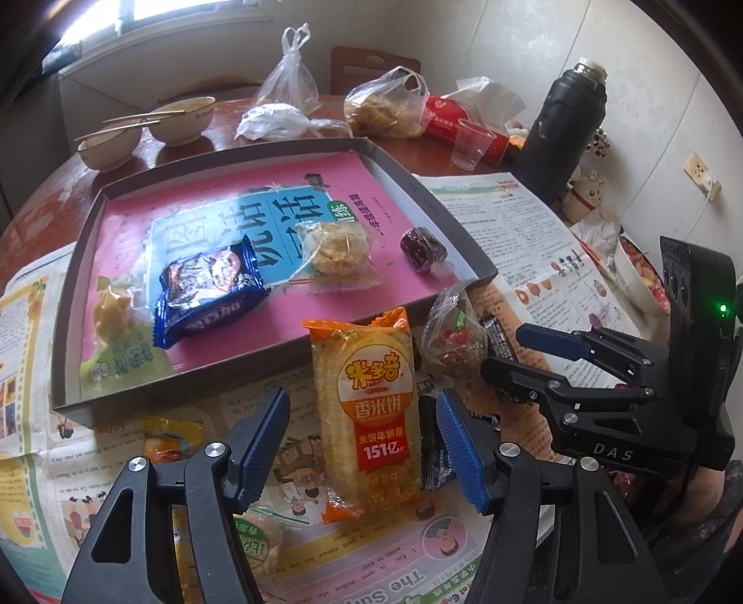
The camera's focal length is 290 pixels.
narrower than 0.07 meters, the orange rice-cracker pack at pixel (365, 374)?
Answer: yes
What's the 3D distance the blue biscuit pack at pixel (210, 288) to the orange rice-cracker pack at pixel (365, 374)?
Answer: roughly 0.096 meters
